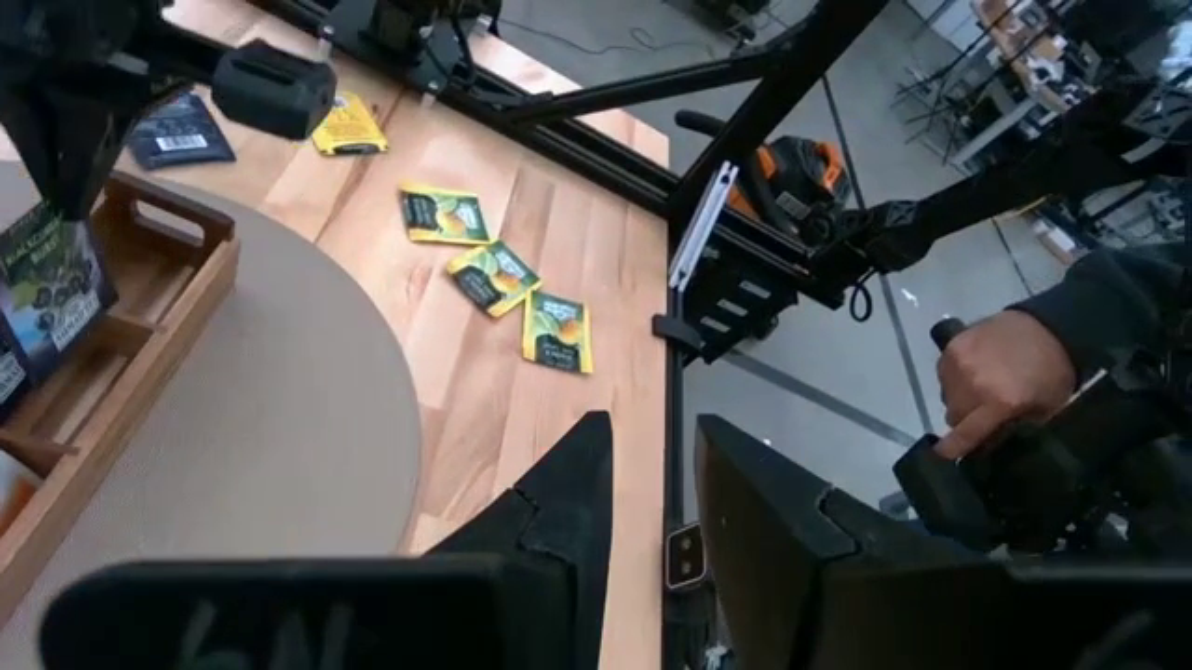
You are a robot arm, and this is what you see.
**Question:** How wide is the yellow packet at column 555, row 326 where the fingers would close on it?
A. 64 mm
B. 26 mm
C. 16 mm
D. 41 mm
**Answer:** A. 64 mm

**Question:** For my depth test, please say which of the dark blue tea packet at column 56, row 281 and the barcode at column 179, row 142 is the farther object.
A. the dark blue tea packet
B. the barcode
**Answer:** B. the barcode

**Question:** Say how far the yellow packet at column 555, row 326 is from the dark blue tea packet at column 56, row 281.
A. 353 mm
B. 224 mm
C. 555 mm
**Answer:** A. 353 mm

